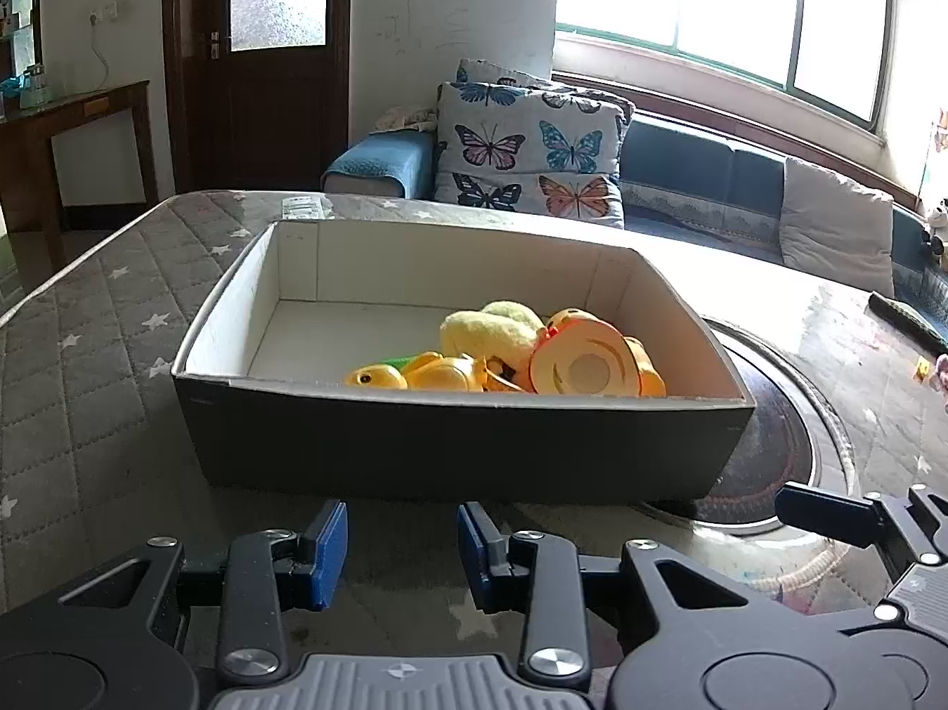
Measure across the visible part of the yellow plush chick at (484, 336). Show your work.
Real size ≈ 5.2 cm
Edge pixels: (440, 328), (535, 347)
Size in pixels = √((535 − 440)² + (347 − 328)²) = 97 px
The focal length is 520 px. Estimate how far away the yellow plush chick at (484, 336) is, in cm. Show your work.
Distance = focal length × real size ÷ size in pixels = 520 × 5.2 ÷ 97 = 27.9 cm
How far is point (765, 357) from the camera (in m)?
0.393
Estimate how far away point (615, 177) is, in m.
1.506
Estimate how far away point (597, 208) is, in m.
1.472
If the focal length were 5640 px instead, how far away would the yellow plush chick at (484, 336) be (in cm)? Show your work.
Distance = focal length × real size ÷ size in pixels = 5640 × 5.2 ÷ 97 = 302.4 cm
